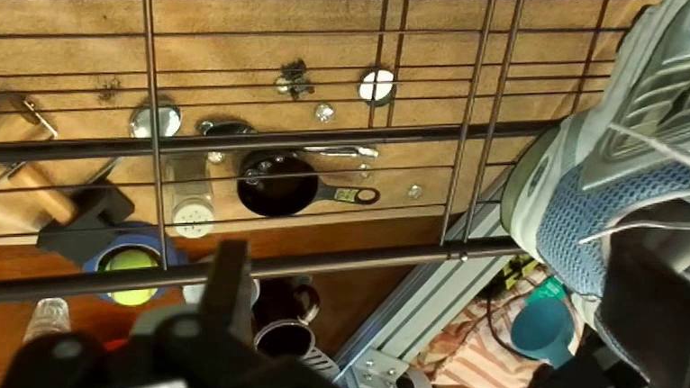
Could you check if the black cup seen at [277, 199] is closer to the camera than 1000 mm? True or false?

true

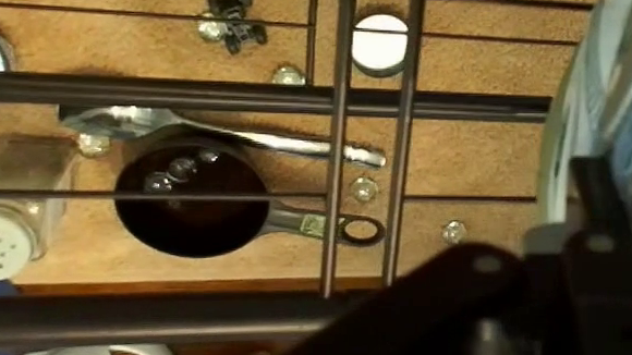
Could you check if the small pan seen at [187, 194] is closer to the camera than 780 mm? True or false?

true

